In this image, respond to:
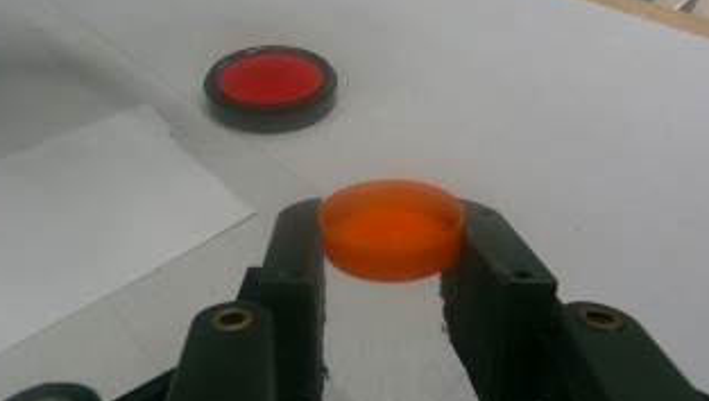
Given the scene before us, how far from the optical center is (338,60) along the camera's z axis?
11.75 inches

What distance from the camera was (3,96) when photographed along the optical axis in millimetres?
256

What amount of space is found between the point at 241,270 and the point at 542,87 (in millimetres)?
201

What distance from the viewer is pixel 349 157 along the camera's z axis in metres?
0.229

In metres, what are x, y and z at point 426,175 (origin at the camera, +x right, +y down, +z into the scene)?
(0.032, -0.011, 0.221)

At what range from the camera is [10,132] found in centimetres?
23.4

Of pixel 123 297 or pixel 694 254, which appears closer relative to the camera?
pixel 123 297

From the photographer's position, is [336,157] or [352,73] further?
[352,73]

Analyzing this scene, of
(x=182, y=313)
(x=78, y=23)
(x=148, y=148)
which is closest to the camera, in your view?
(x=182, y=313)

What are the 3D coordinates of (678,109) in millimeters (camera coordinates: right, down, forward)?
(174, -49, 269)

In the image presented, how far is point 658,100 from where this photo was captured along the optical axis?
0.276m

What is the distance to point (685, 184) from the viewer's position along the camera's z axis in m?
0.224

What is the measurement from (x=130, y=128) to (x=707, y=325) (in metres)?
0.254

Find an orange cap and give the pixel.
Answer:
[390,227]

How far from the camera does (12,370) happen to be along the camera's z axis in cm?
14.6

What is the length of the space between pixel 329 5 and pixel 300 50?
0.101 meters

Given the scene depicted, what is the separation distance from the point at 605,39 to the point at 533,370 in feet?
1.053

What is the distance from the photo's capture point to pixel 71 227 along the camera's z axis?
190 mm
